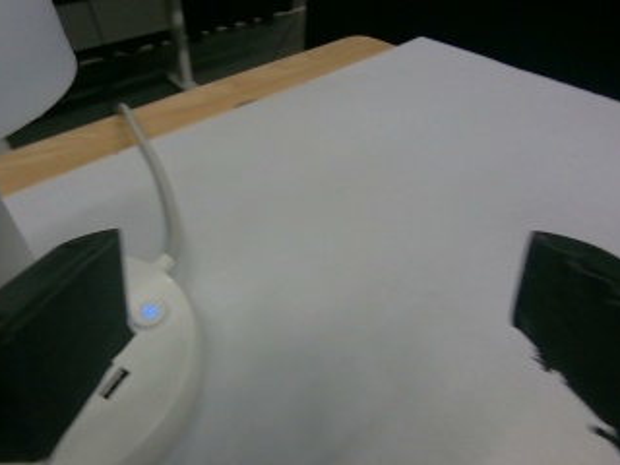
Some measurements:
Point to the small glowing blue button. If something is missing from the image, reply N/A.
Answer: (152, 312)
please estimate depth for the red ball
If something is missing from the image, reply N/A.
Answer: N/A
